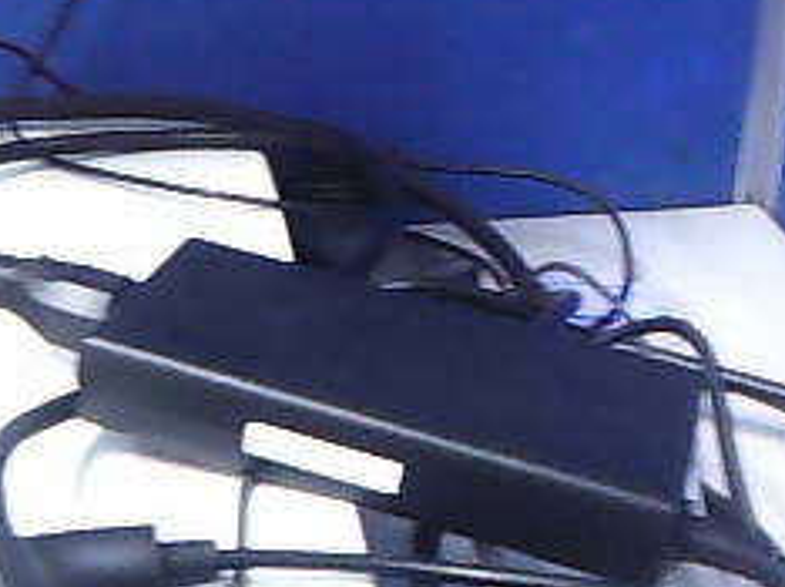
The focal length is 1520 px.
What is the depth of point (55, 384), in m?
0.365
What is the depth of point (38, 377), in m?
0.369
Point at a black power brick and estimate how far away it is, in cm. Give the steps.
Pixel: (531, 437)
Endpoints: (108, 314), (685, 480)
Span in pixels = sqrt((685 - 108)^2 + (480 - 314)^2) = 600 px
Real span: about 12.8 cm
Distance = focal length * real span / span in pixels = 1520 * 12.8 / 600 = 32.4 cm
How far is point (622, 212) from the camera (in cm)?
60.7
